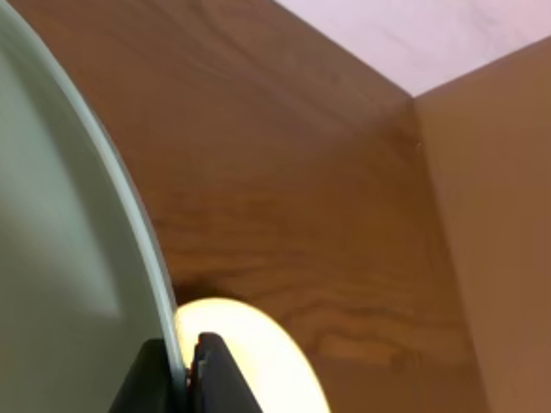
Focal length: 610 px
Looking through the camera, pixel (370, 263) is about 0.59 m away.
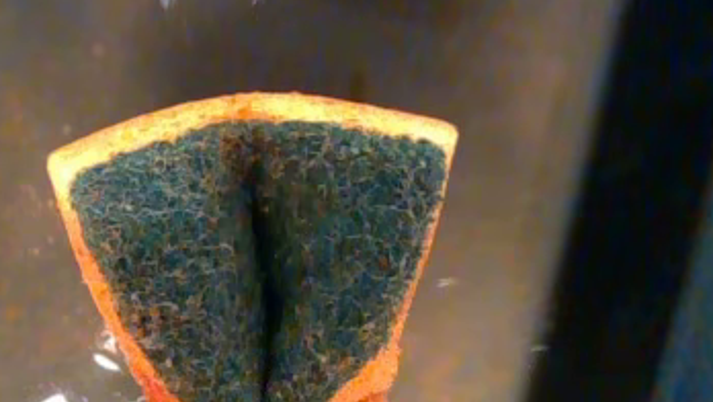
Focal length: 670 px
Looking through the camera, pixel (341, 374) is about 0.09 m away.
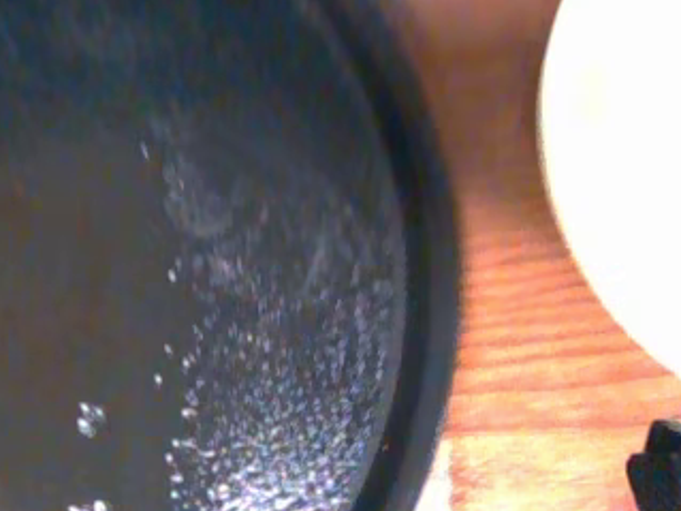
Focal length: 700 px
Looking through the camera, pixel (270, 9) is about 0.25 m away.
